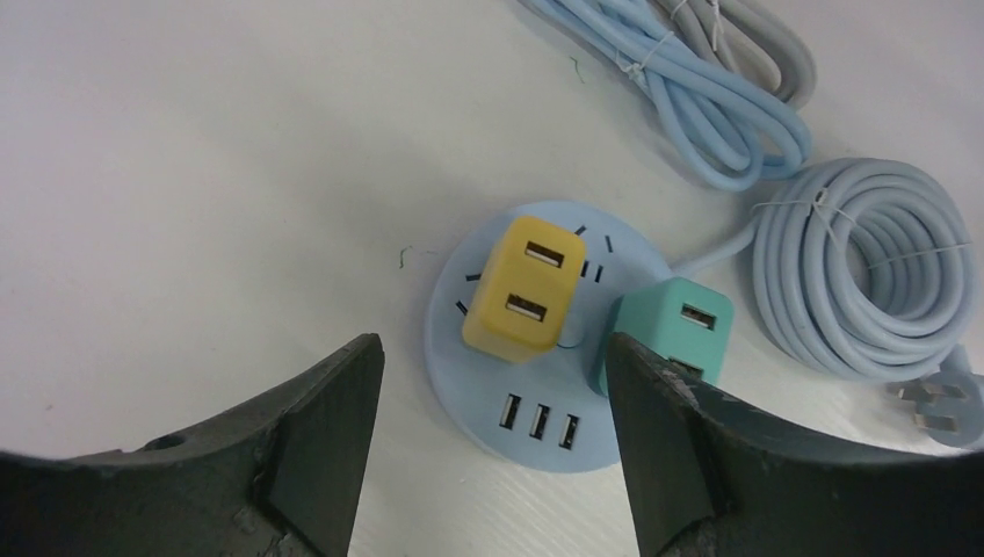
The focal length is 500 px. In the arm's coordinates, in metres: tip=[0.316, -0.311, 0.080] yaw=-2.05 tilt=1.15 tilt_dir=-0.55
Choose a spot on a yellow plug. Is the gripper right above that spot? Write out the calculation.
Yellow plug: at (518, 312)
Where the gripper would land: (490, 345)
Error right in the picture ≈ 0.007 m
Error up in the picture ≈ 0.010 m
Picture right, in the arm's axes = (cos(yaw), sin(yaw)) = (cos(-2.05), sin(-2.05)) = (-0.461, -0.887)
Picture up, in the arm's axes = (-sin(yaw), cos(yaw)) = (0.887, -0.461)
Move = error right · picture right + error up · picture up = 0.007 · (-0.461, -0.887) + 0.010 · (0.887, -0.461) = (0.006, -0.011) m
Target = tip + move = (0.316, -0.311) + (0.006, -0.011) = (0.322, -0.322) m
Distance to move = √(0.006² + (-0.011)²) = 0.013 m
Lined up (within 0.02 m)? 0.013 < 0.02, so yes
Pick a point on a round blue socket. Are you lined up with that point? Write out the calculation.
Round blue socket: at (527, 409)
Where the gripper would land: (490, 345)
Error right in the picture ≈ 0.020 m
Error up in the picture ≈ -0.019 m
Picture right, in the arm's axes = (cos(yaw), sin(yaw)) = (cos(-2.05), sin(-2.05)) = (-0.461, -0.887)
Picture up, in the arm's axes = (-sin(yaw), cos(yaw)) = (0.887, -0.461)
Move = error right · picture right + error up · picture up = 0.020 · (-0.461, -0.887) + (-0.019) · (0.887, -0.461) = (-0.026, -0.009) m
Target = tip + move = (0.316, -0.311) + (-0.026, -0.009) = (0.290, -0.320) m
Distance to move = √((-0.026)² + (-0.009)²) = 0.028 m
Lined up (within 0.02 m)? 0.028 ≥ 0.02, so no
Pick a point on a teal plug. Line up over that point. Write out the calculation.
Teal plug: at (674, 313)
Where the gripper would land: (490, 345)
Error right in the picture ≈ 0.057 m
Error up in the picture ≈ 0.009 m
Picture right, in the arm's axes = (cos(yaw), sin(yaw)) = (cos(-2.05), sin(-2.05)) = (-0.461, -0.887)
Picture up, in the arm's axes = (-sin(yaw), cos(yaw)) = (0.887, -0.461)
Move = error right · picture right + error up · picture up = 0.057 · (-0.461, -0.887) + 0.009 · (0.887, -0.461) = (-0.018, -0.055) m
Target = tip + move = (0.316, -0.311) + (-0.018, -0.055) = (0.298, -0.366) m
Distance to move = √((-0.018)² + (-0.055)²) = 0.058 m
Lined up already (within 0.02 m)? 0.058 ≥ 0.02, so no
